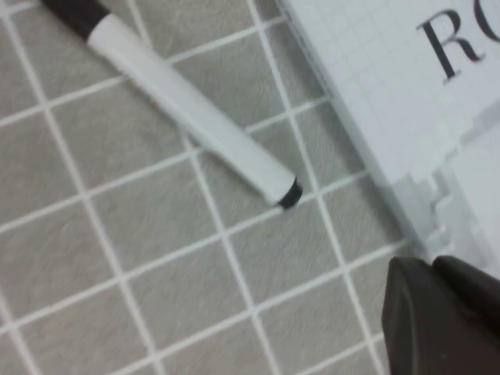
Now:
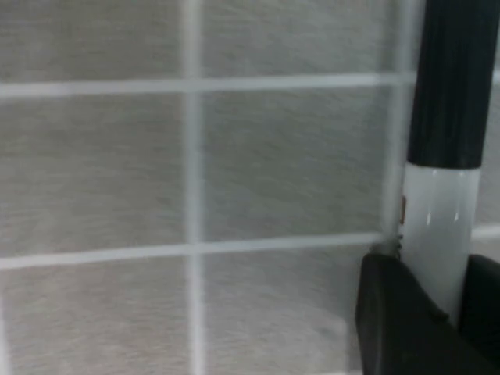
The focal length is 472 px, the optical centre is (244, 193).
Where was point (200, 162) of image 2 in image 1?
[28, 59]
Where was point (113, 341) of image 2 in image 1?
[17, 181]
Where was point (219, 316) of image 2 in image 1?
[75, 148]
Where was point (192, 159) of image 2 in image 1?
[23, 58]
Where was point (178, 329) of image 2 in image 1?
[53, 162]
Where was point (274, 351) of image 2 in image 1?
[117, 160]
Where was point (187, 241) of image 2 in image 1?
[38, 107]
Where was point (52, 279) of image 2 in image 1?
out of view
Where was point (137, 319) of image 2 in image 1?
[26, 163]
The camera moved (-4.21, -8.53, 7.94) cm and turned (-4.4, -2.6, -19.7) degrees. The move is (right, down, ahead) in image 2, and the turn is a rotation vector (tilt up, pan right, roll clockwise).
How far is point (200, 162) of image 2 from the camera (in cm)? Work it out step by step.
In image 1: (28, 59)
Lens distortion: small
Without the rotation = (28, 59) rotated by (4.4, 2.6, 19.7) degrees = (111, -41)
Shift in y = -41 − 162 = -203 px
Pixels from centre = -41 − 193 = -234 px
Depth = (focal length × move down − pixels from centre × move ahead) / shift = (472 × (-8.53) − (-234) × 7.94) / (-203) = (-4026.16 − (-1857.96)) / (-203) = -2168.2 / (-203) = 10.7 cm
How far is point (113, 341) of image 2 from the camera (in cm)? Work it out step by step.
In image 1: (17, 181)
Lens distortion: small
Without the rotation = (17, 181) rotated by (4.4, 2.6, 19.7) degrees = (63, 74)
Shift in y = 74 − 341 = -267 px
Pixels from centre = 74 − 193 = -119 px
Depth = (focal length × move down − pixels from centre × move ahead) / shift = (472 × (-8.53) − (-119) × 7.94) / (-267) = (-4026.16 − (-944.86)) / (-267) = -3081.3 / (-267) = 11.5 cm
